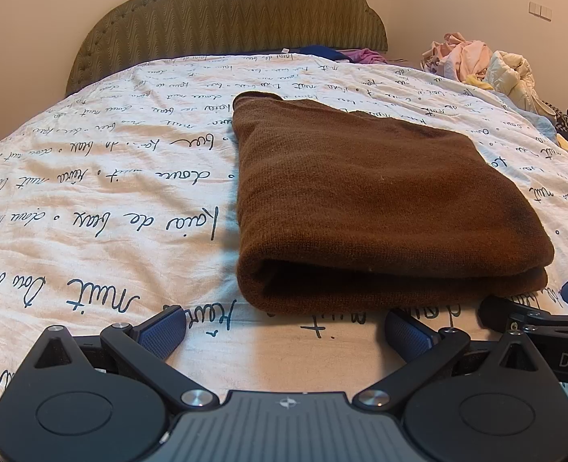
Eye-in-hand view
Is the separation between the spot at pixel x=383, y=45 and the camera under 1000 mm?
Nope
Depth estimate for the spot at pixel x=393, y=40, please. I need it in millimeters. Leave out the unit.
1842
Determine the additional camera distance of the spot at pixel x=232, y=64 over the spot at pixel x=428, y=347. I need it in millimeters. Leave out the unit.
485
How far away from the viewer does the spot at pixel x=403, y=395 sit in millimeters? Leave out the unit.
60
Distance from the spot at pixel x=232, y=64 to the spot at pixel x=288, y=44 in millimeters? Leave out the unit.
950
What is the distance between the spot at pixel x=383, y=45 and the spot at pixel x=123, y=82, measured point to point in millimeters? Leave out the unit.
2066
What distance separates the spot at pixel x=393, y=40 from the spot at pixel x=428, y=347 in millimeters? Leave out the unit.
2432
